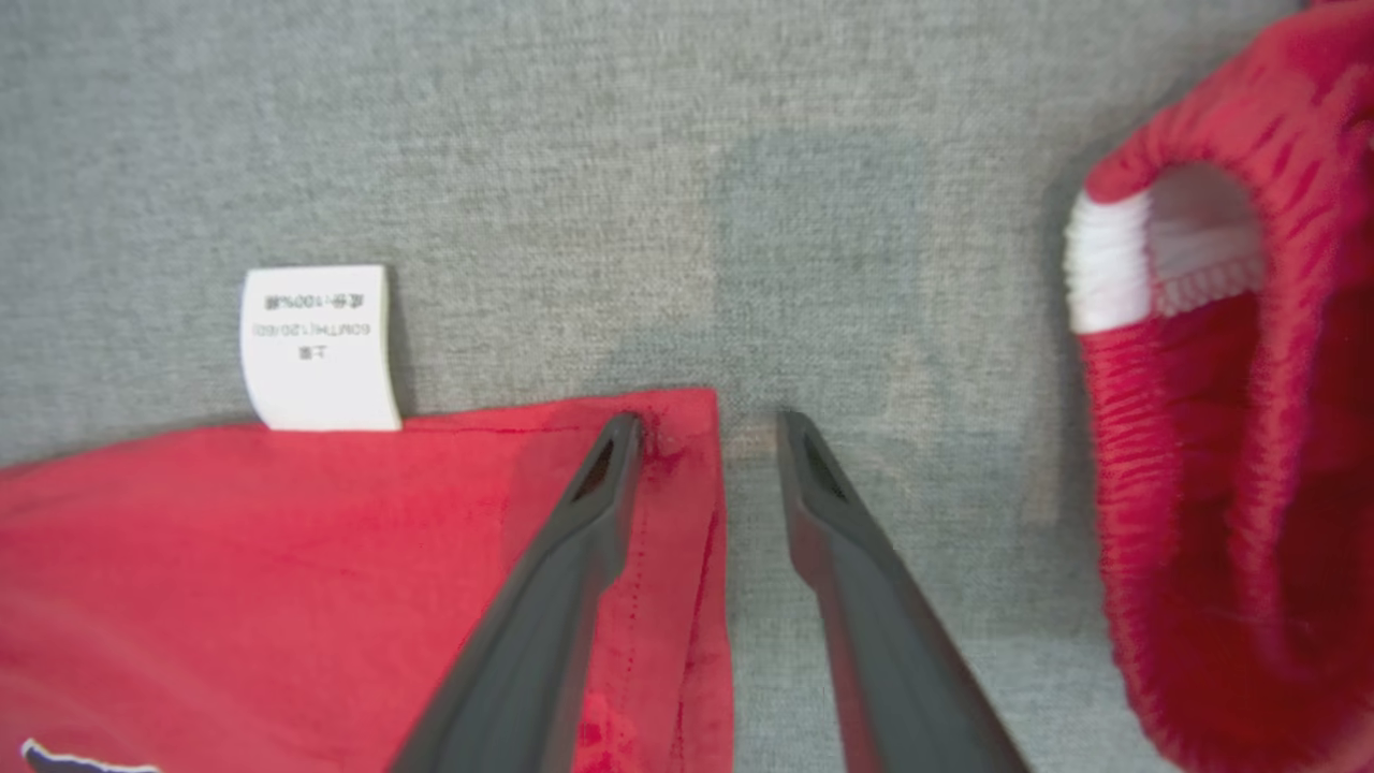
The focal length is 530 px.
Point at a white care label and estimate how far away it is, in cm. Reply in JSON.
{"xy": [312, 325], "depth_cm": 9.7}
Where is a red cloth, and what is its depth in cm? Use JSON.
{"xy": [254, 570], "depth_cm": 11.6}
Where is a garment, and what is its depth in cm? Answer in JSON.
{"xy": [1218, 270], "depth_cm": 8.4}
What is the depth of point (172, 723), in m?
0.13
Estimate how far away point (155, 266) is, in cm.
10.1
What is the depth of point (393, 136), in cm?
9.2
